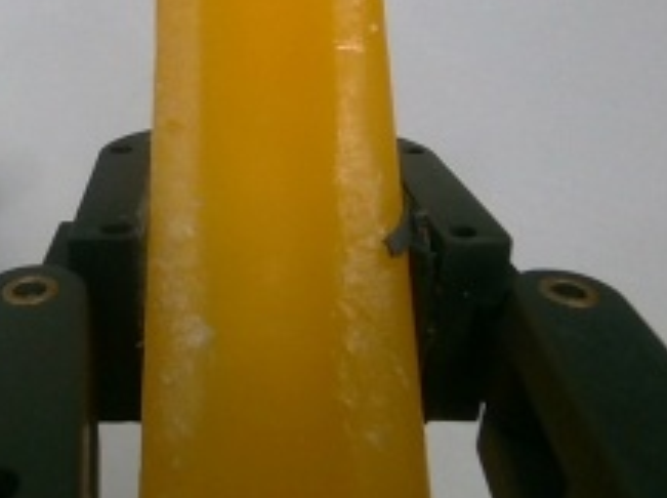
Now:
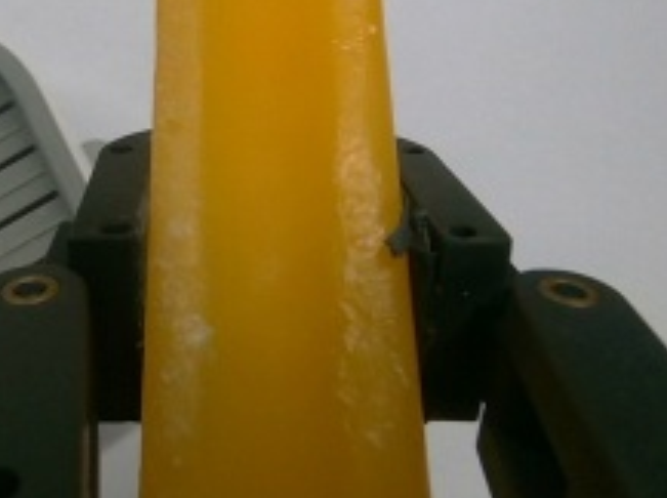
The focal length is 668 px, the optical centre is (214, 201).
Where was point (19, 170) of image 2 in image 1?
out of view
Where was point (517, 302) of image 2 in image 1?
on the gripper
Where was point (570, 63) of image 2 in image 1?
[423, 4]
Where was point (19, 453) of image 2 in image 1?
on the gripper
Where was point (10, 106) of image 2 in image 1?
out of view
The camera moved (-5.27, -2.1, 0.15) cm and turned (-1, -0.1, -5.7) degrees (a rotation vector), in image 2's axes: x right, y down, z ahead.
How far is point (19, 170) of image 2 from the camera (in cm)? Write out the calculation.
Match in image 1: out of view, so can't triangulate
Estimated depth ≈ 20.1 cm
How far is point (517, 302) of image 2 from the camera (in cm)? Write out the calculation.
Match in image 1: it moves with the camera, so can't triangulate
Estimated depth ≈ 7.5 cm
